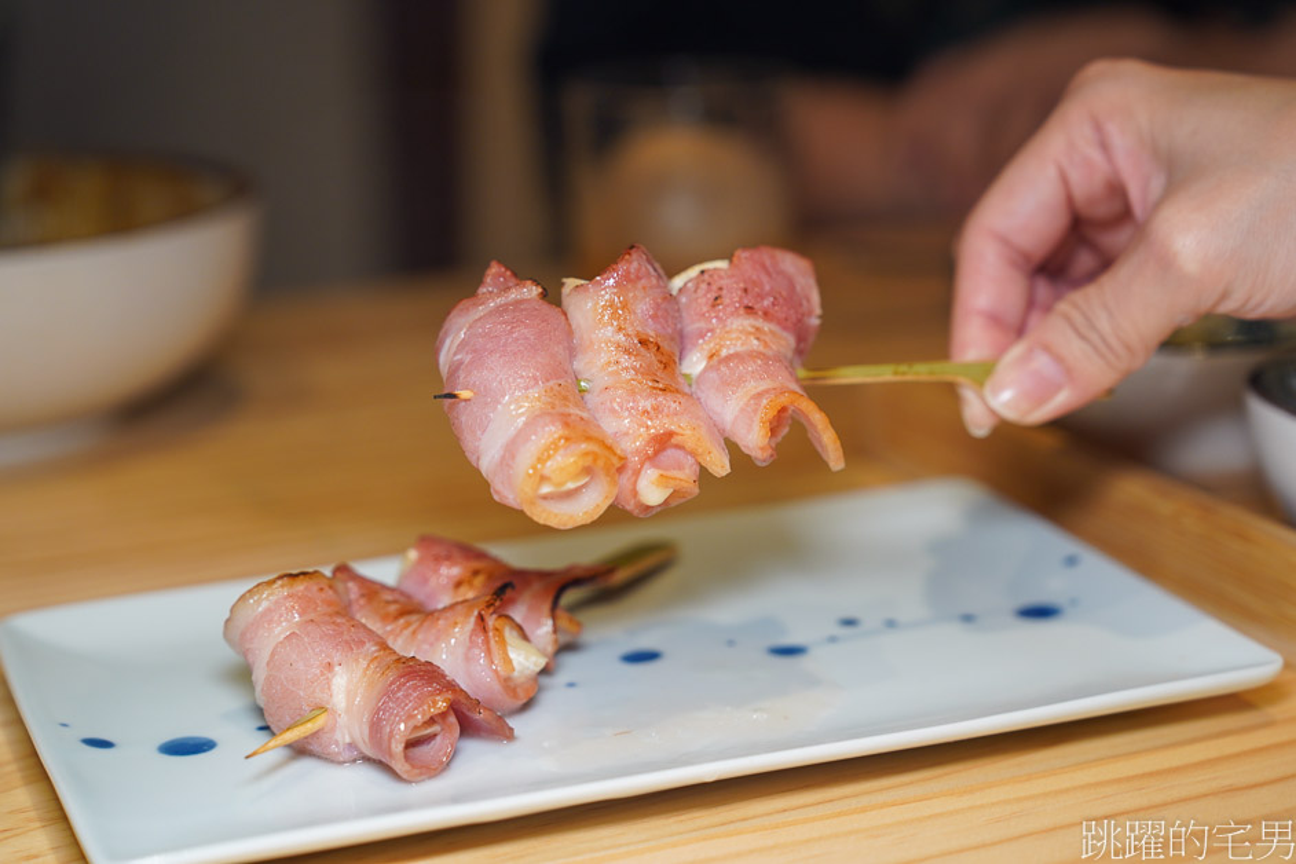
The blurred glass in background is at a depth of 28.3 inches.
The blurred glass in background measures 3.0 inches across.
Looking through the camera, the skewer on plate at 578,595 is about 19.2 inches away.
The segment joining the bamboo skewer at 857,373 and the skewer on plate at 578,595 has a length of 3.4 inches.
